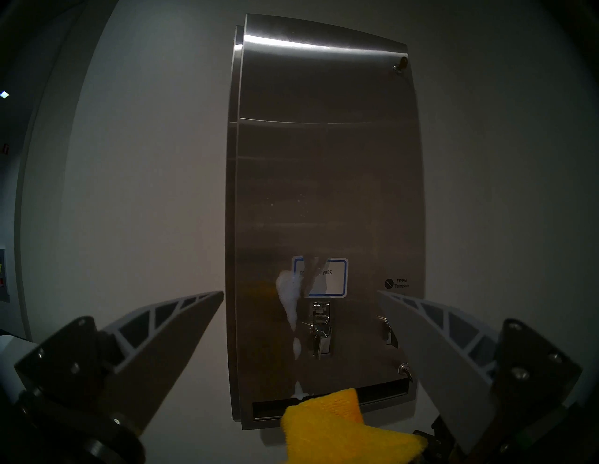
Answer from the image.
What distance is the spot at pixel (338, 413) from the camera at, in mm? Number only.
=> 142
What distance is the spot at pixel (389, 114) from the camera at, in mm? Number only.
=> 357
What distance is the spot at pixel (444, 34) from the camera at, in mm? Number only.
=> 460
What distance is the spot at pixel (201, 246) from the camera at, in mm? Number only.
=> 341
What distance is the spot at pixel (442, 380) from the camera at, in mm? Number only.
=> 63
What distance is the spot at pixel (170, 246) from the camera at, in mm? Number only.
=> 333
